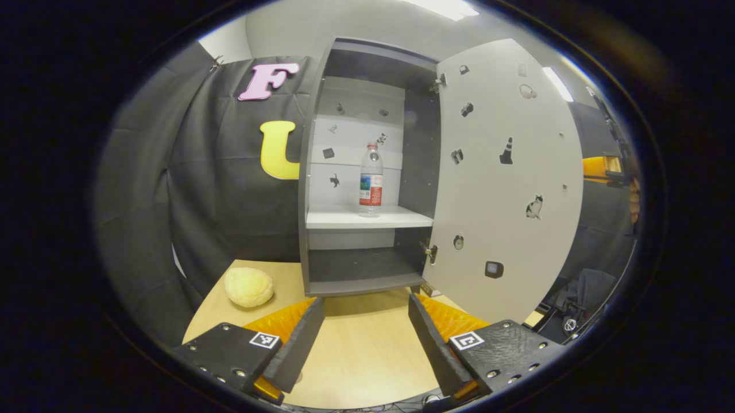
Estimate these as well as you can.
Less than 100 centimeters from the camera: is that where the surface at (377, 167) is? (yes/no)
Yes.
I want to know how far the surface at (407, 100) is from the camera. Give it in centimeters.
63.7
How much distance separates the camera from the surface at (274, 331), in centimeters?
8.1
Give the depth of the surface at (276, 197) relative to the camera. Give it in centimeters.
74.1
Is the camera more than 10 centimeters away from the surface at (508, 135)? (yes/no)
Yes.
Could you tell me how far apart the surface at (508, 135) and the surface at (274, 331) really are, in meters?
0.437
